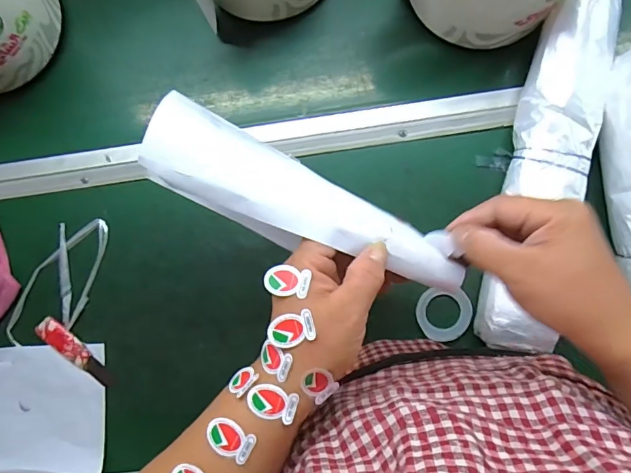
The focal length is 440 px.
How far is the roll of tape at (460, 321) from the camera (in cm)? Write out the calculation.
Opposite edges: (415, 313), (473, 313)
Actual size ~ 6.3 cm
Size in the image = 473 - 415 = 58 px
Depth = focal length * actual size / size in the image = 440 * 6.3 / 58 = 47.8 cm
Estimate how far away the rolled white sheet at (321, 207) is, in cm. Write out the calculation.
Opposite edges: (153, 112), (459, 289)
Actual size ~ 23.7 cm
Size in the image = sqrt((459 - 153)**2 + (289 - 112)**2) = 354 px
Depth = focal length * actual size / size in the image = 440 * 23.7 / 354 = 29.5 cm
